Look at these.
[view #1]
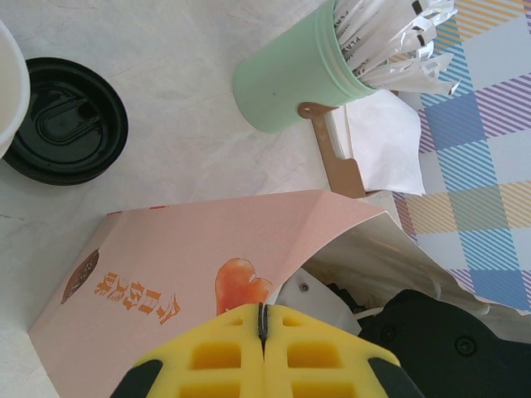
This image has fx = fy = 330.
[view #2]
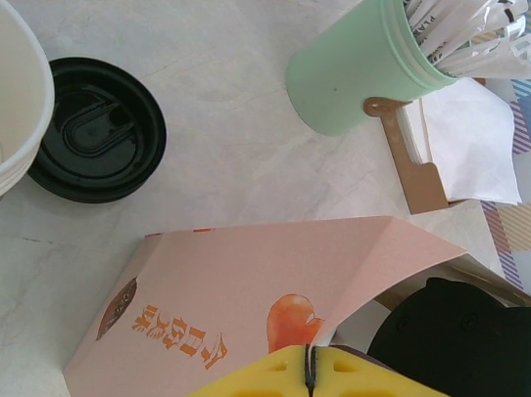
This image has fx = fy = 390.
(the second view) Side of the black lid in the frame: left.
